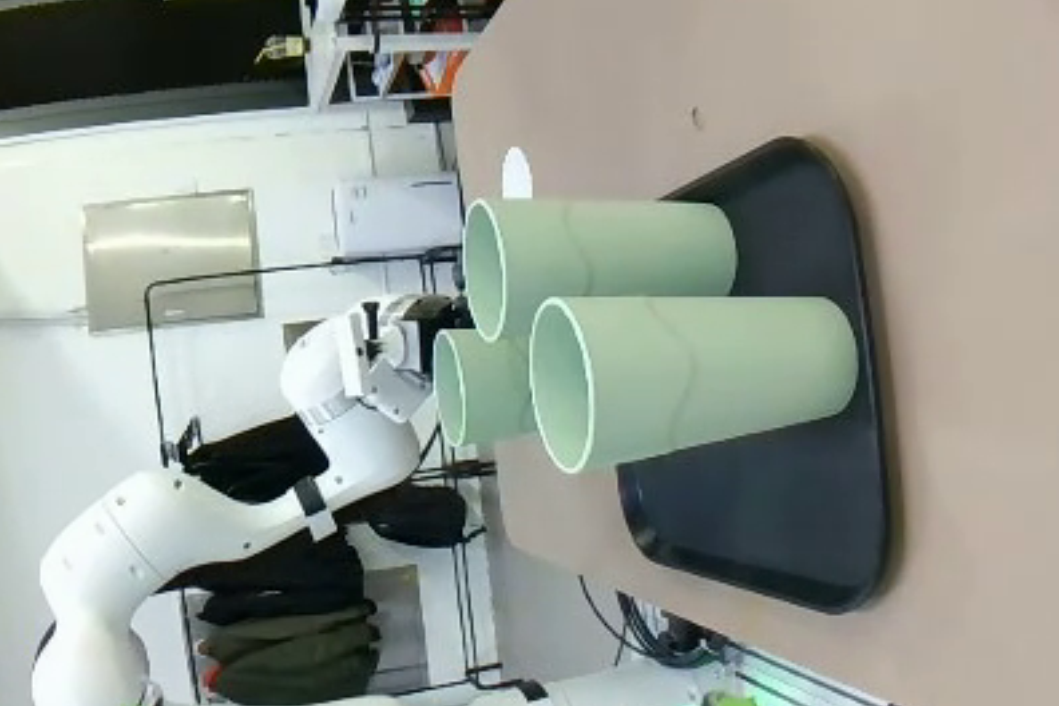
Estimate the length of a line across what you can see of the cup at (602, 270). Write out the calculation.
Real size ≈ 17.0 cm
Opposite edges: (466, 270), (734, 270)
Size in pixels = 734 - 466 = 268 px
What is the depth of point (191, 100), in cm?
412.7
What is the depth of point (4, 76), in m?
3.939
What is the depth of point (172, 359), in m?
4.155
